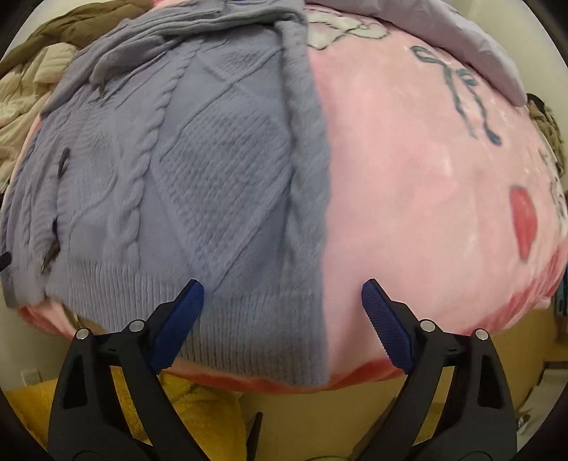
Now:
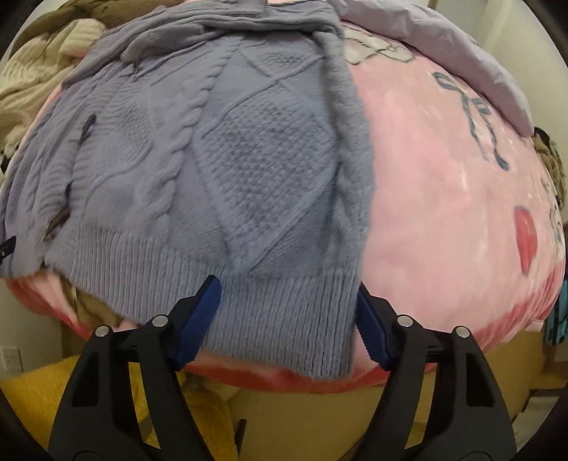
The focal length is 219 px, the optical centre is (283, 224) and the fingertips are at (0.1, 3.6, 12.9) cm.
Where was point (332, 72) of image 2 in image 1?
[287, 66]
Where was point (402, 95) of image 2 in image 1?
[372, 76]
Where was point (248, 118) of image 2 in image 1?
[201, 133]
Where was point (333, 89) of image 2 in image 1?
[288, 85]
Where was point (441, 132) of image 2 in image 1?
[419, 112]
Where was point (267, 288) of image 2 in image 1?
[232, 307]
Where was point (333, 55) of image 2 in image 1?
[289, 45]
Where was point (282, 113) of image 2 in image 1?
[233, 122]
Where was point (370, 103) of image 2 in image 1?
[335, 90]
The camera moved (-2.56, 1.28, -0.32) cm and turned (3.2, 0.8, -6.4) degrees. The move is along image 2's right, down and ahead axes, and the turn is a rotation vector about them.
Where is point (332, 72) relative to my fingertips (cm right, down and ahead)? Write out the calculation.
Same point in image 1: (287, 66)
Lens distortion: too large to triangulate
Depth by eye ≈ 15.4 cm
Right of the camera ≈ 4.3 cm
Down from the camera ≈ -13.3 cm
Offset = (right, down, depth) - fingertips = (4.3, -13.3, 15.4) - (0.1, 3.6, 12.9) = (4.2, -16.9, 2.5) cm
Would the fingertips close on that exact spot? no
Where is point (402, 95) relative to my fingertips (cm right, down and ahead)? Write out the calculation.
Same point in image 1: (372, 76)
Lens distortion: too large to triangulate
Depth by eye ≈ 17.7 cm
Right of the camera ≈ 12.7 cm
Down from the camera ≈ -13.8 cm
Offset = (right, down, depth) - fingertips = (12.7, -13.8, 17.7) - (0.1, 3.6, 12.9) = (12.6, -17.4, 4.8) cm
Would the fingertips close on that exact spot? no
